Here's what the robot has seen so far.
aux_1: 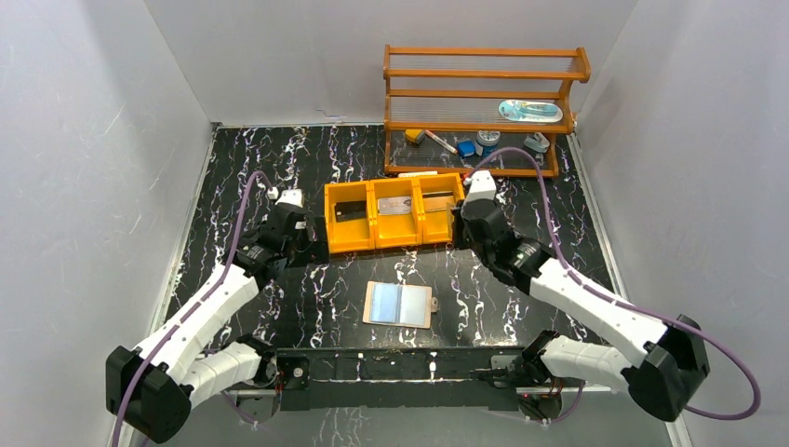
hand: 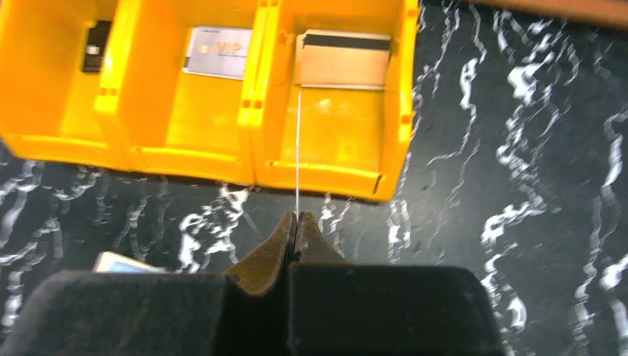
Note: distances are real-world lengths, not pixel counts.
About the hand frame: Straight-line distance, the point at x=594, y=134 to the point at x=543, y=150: 49 mm.
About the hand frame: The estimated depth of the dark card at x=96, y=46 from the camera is 351 mm.
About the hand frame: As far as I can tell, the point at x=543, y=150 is 303 mm from the camera.
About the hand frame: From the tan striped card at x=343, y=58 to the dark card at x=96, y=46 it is 274 mm.
